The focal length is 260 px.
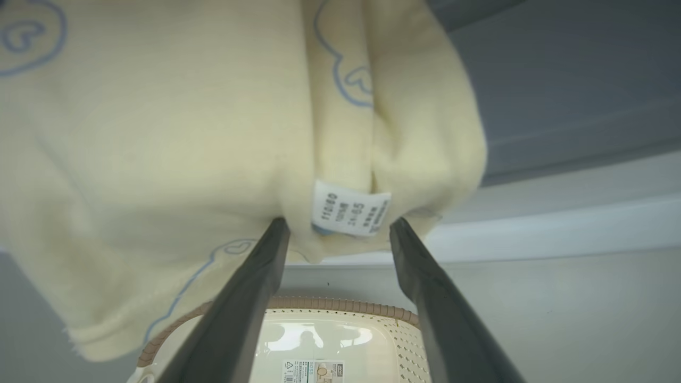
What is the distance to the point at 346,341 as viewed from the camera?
0.993 feet

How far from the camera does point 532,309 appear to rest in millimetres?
409

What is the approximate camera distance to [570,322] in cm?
40.9

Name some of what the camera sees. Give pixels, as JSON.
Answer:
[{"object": "clothes", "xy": [160, 149]}]

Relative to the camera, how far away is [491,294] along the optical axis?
410 mm

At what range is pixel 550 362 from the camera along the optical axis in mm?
389

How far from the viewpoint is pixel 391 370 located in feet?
0.887
